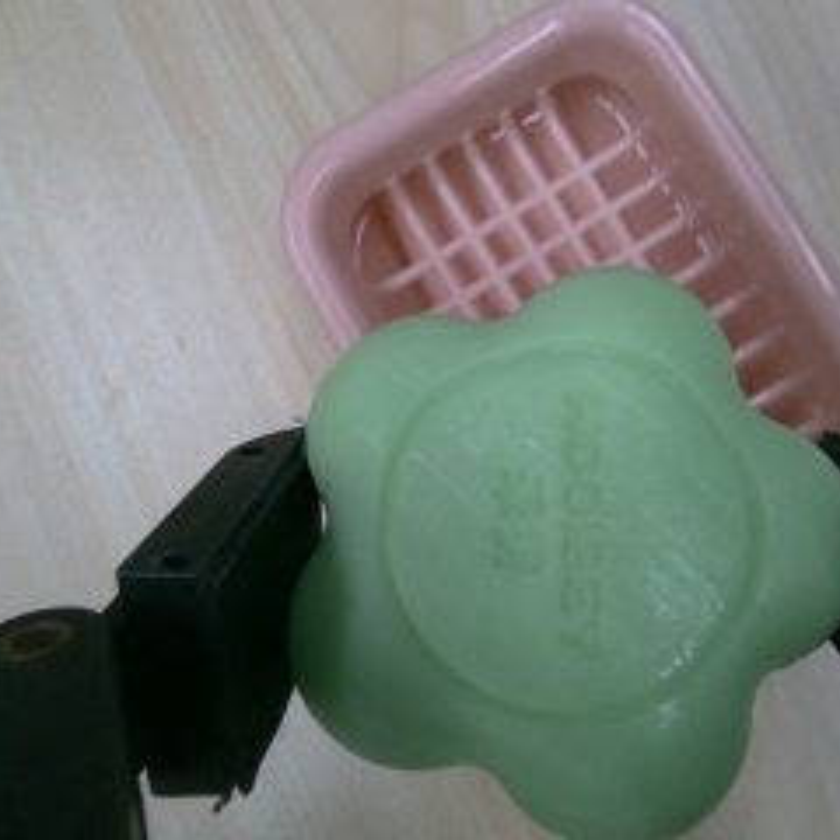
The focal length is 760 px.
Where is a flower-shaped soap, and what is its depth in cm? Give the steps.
Pixel: (586, 561)
Opposite edges: (308, 439), (824, 637)
Apparent span = sqrt((824 - 308)**2 + (637 - 439)**2) = 553 px
True span ~ 5.6 cm
Distance = focal length * true span / apparent span = 760 * 5.6 / 553 = 7.7 cm
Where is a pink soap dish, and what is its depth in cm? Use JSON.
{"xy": [554, 162], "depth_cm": 15.4}
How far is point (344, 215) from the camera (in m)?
0.14
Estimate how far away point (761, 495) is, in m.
0.07
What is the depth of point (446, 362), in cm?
7.7
